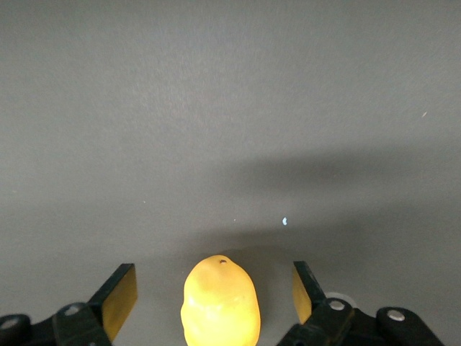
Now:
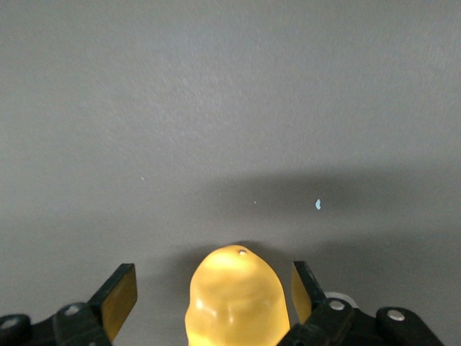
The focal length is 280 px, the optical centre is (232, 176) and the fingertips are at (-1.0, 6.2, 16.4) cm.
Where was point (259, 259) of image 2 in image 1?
[237, 267]
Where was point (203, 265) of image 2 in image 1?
[193, 273]
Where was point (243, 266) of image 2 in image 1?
[224, 274]
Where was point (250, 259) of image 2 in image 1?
[229, 268]
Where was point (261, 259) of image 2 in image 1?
[240, 266]
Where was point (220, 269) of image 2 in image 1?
[205, 276]
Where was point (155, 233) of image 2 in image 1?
[154, 227]
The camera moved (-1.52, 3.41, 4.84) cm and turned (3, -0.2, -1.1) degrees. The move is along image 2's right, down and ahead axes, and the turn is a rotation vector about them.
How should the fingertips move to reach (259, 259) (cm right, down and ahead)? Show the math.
Match in image 1: (237, 267)
Lens distortion: small
Corrected for the turn = (237, 267) rotated by (-3, 0.2, 1.1) degrees = (236, 284)
Shift in y = 284 - 259 = 25 px
Pixels from centre = 284 - 176 = 108 px
Depth = (focal length × move down - pixels from centre × move ahead) / shift = (280 × 3.41 - 108 × 4.84) / 25 = (954.8 - 522.72) / 25 = 432.08 / 25 = 17.3 cm
Right of the camera = (x - centre x) × depth / focal length = (259 - 232) × 17.3 / 280 = 1.7 cm
Down from the camera = (y - centre y) × depth / focal length = (259 - 176) × 17.3 / 280 = 5.1 cm
Offset = (right, down, depth) - fingertips = (1.7, 5.1, 17.3) - (-1.0, 6.2, 16.4) = (2.7, -1.1, 0.9) cm
Between the fingers? maybe
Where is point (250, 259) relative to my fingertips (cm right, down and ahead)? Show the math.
Match in image 1: (229, 268)
Lens distortion: small
Corrected for the turn = (229, 268) rotated by (-3, 0.2, 1.1) degrees = (228, 284)
Shift in y = 284 - 259 = 25 px
Pixels from centre = 284 - 176 = 108 px
Depth = (focal length × move down - pixels from centre × move ahead) / shift = (280 × 3.41 - 108 × 4.84) / 25 = (954.8 - 522.72) / 25 = 432.08 / 25 = 17.3 cm
Right of the camera = (x - centre x) × depth / focal length = (250 - 232) × 17.3 / 280 = 1.1 cm
Down from the camera = (y - centre y) × depth / focal length = (259 - 176) × 17.3 / 280 = 5.1 cm
Offset = (right, down, depth) - fingertips = (1.1, 5.1, 17.3) - (-1.0, 6.2, 16.4) = (2.1, -1.1, 0.9) cm
Between the fingers? maybe
